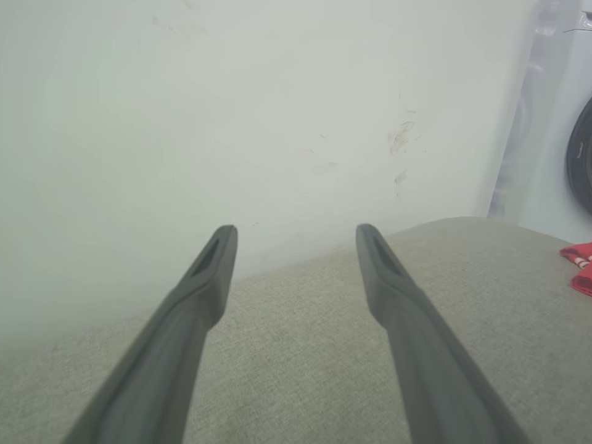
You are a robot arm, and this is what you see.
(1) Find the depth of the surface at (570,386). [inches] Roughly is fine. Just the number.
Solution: 7
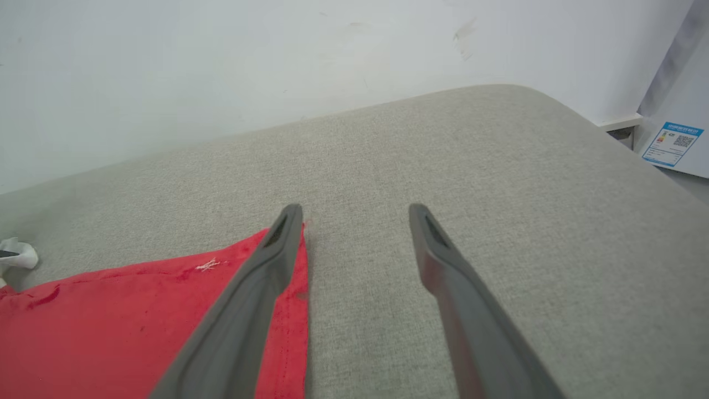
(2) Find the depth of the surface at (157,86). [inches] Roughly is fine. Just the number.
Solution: 20
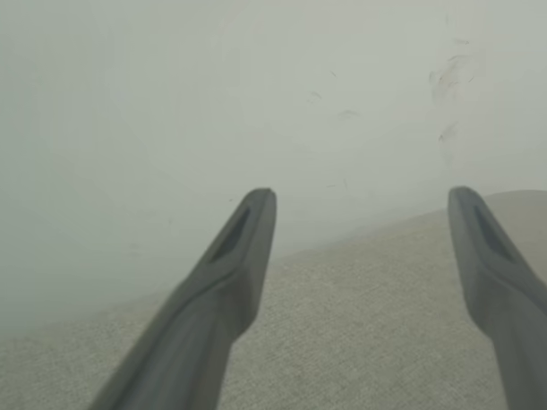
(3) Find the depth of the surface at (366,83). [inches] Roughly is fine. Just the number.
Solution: 22
